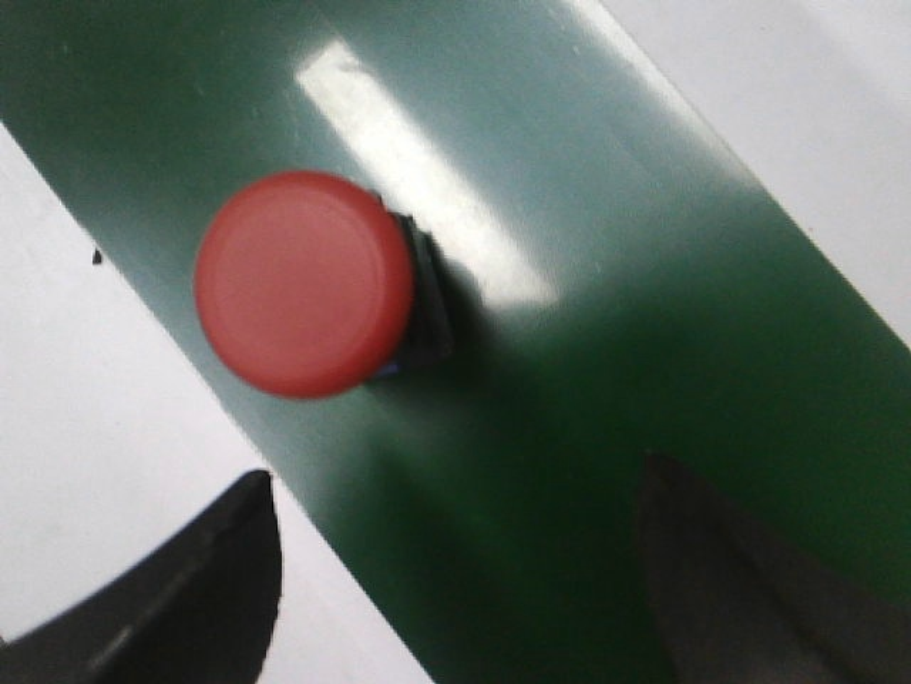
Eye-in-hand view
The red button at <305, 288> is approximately 3.4 cm in width.
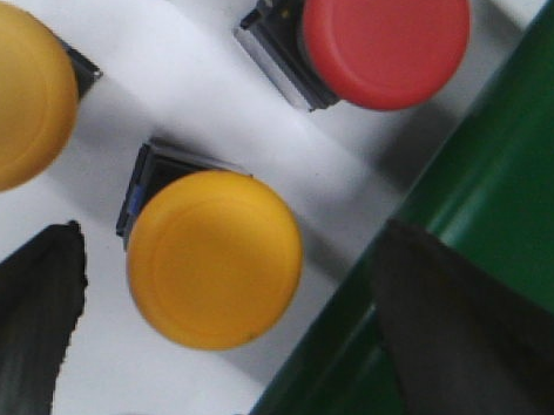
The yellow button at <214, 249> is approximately 3.7 cm in width.
